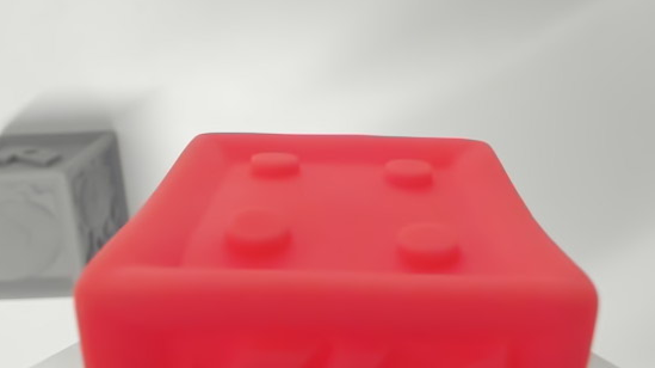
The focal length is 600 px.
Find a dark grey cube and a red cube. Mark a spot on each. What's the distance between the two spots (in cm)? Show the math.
Dark grey cube: pixel (39, 198), depth ≈ 23.4 cm
Red cube: pixel (300, 281), depth ≈ 6.6 cm
Offset in the image plane ≈ 11.3 cm
Depth offset = 23.4 - 6.6 = 16.8 cm
Straight-line distance = √(offset in the image plane² + depth offset²) = √(11.3² + 16.8²) = 20.2 cm
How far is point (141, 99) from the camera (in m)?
0.27
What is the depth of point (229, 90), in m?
0.27
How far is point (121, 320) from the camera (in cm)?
6.5
